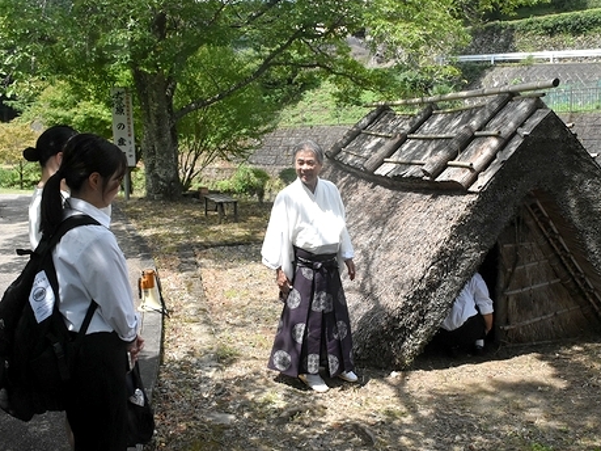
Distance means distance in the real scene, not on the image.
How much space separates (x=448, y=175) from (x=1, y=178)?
2239cm

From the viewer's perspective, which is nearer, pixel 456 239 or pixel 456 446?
pixel 456 446

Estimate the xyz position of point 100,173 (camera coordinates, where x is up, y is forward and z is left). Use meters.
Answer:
(0.21, 2.64, 0.82)

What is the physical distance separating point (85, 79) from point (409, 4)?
21.7 ft

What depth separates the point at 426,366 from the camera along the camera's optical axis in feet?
17.7

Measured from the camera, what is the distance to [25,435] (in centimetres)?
373

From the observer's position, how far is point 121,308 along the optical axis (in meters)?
2.53

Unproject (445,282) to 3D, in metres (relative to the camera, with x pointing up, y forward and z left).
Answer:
(-0.44, 4.97, -1.13)

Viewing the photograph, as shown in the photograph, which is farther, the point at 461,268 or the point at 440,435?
the point at 461,268

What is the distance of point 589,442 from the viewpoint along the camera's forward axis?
13.1ft

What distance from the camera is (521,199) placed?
17.1ft

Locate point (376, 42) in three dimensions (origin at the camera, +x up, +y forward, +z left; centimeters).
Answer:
(314, 1102, -131)

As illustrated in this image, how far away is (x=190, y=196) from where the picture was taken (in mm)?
16399

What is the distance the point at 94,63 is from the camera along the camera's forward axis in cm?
1159

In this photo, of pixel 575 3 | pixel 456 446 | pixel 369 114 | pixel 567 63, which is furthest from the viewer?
pixel 575 3

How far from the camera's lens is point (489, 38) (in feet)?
100

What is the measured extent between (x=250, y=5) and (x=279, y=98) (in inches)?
268

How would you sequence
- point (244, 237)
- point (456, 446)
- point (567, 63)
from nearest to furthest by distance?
1. point (456, 446)
2. point (244, 237)
3. point (567, 63)

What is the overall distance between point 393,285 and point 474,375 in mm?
1032

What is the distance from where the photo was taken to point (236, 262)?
30.2ft

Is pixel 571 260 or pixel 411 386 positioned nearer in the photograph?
pixel 411 386

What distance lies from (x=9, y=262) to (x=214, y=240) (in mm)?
3178

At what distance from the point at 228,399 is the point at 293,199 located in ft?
4.99
